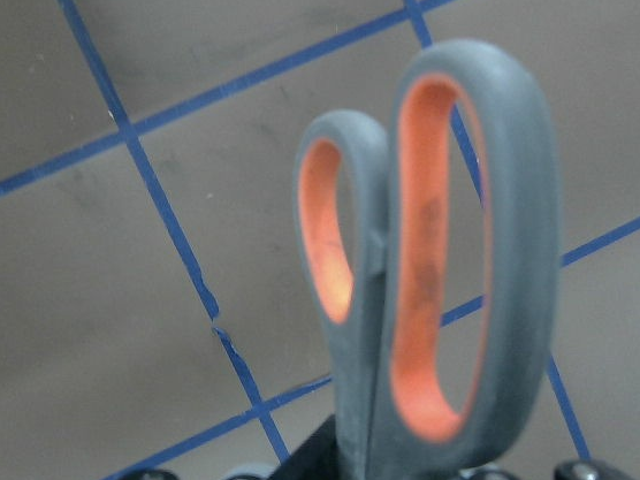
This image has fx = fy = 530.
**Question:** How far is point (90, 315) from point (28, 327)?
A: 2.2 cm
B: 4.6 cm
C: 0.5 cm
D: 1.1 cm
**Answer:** B: 4.6 cm

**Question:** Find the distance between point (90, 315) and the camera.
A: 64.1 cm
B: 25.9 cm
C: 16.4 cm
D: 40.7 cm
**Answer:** D: 40.7 cm

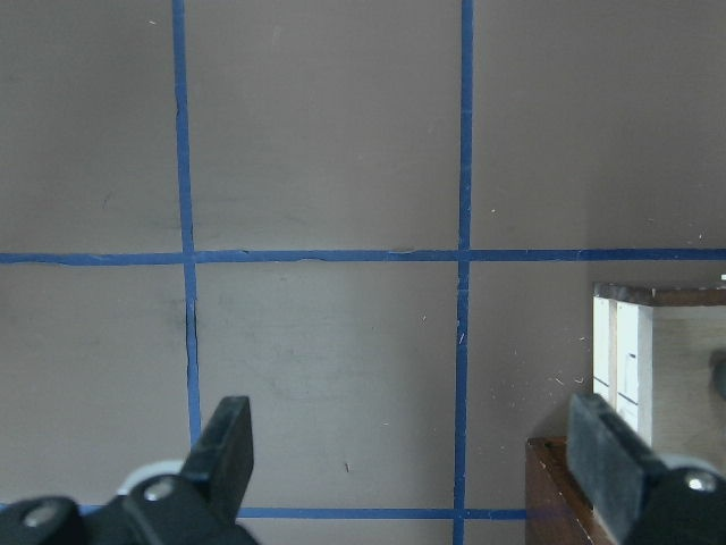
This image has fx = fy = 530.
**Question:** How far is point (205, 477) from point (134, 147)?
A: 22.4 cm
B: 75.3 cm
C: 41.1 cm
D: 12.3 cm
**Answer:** C: 41.1 cm

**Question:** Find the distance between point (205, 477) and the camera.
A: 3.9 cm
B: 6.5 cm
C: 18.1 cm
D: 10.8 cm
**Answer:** D: 10.8 cm

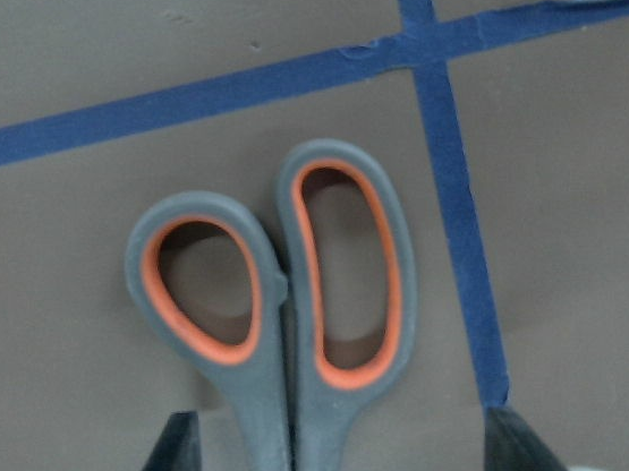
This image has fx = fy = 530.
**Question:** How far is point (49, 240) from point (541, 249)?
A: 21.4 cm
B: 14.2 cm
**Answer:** B: 14.2 cm

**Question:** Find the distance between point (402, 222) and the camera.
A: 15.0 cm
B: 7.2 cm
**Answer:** A: 15.0 cm

